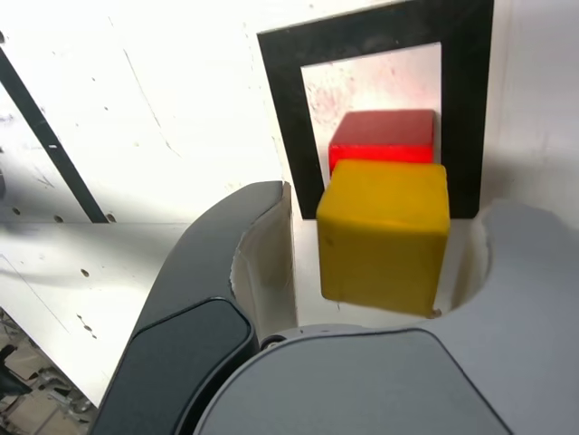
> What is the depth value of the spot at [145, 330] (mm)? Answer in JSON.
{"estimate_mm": 71}
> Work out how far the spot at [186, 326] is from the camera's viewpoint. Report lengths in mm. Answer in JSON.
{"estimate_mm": 70}
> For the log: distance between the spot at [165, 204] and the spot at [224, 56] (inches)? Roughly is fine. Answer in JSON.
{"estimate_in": 5}
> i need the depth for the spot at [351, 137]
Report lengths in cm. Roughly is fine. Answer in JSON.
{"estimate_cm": 15}
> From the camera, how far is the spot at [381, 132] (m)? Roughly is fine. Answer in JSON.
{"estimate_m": 0.15}
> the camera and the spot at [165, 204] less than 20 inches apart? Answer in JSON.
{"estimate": true}
